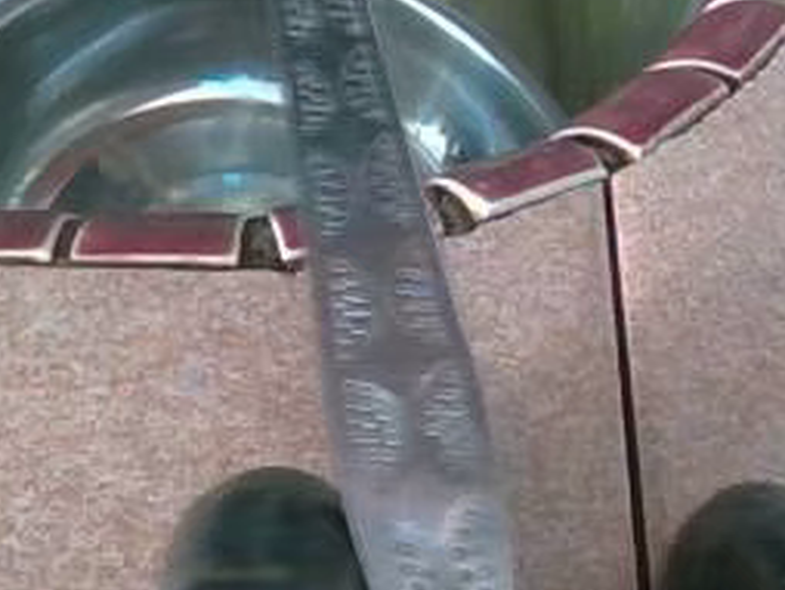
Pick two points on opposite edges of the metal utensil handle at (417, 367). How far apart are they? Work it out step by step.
Actual size: about 1.2 cm
Edge pixels: (326, 387), (471, 356)
Size in the image = sqrt((471 - 326)^2 + (387 - 356)^2) = 148 px
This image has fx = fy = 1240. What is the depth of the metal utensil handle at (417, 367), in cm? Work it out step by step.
Distance = focal length * actual size / size in the image = 1240 * 1.2 / 148 = 10.1 cm
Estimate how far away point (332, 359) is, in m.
0.10
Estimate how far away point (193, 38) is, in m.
0.28
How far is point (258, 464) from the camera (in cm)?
11.1
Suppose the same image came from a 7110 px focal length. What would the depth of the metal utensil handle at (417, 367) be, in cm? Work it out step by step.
Distance = focal length * actual size / size in the image = 7110 * 1.2 / 148 = 57.6 cm
